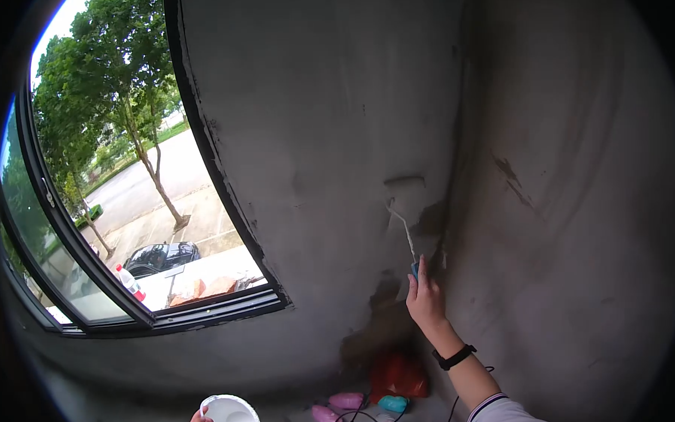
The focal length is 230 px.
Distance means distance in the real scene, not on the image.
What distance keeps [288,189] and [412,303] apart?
1.131 feet

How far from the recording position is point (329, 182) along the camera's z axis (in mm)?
464

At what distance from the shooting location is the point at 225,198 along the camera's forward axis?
0.407 m

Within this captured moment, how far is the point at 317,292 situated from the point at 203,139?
21.31 inches

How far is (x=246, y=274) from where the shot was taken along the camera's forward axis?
2.699 ft

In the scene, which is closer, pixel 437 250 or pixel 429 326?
pixel 429 326

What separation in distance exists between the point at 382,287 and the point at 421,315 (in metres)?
0.395

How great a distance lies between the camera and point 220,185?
387mm

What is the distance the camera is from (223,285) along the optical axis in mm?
723

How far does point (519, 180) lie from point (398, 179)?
0.275 meters

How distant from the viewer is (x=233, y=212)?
43.0cm

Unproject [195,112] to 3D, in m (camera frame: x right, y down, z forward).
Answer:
(-0.236, -0.160, 0.299)

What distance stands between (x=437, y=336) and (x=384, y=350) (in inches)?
36.35

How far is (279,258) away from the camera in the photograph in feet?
1.814

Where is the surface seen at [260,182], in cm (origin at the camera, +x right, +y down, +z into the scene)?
(-14.9, -5.4, 42.0)

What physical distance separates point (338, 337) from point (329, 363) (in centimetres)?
33.8

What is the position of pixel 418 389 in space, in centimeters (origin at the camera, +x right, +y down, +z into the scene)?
(51.0, 117.8, 109.3)

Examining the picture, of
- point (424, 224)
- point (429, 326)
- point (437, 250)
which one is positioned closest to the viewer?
point (429, 326)

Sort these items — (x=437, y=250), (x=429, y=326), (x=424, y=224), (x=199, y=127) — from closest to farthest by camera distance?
(x=199, y=127), (x=429, y=326), (x=424, y=224), (x=437, y=250)

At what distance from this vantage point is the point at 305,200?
1.545 ft

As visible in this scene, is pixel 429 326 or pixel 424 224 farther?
pixel 424 224

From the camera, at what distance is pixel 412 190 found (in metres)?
0.539
